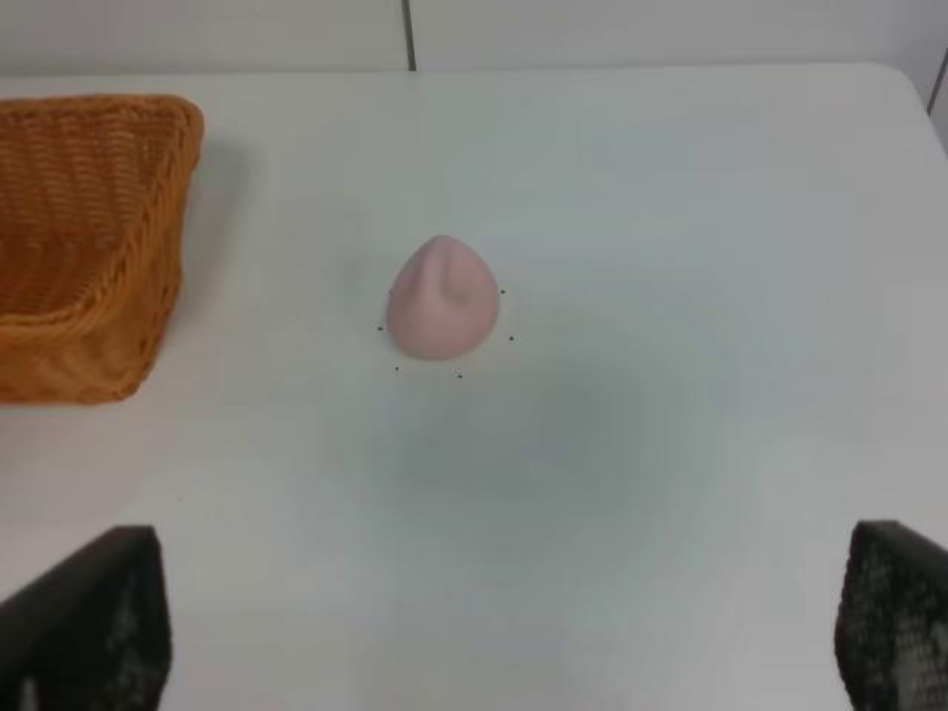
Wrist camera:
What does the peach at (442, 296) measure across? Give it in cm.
6 cm

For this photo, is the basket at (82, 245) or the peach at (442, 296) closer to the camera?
the peach

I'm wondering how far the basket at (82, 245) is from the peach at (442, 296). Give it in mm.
245 mm

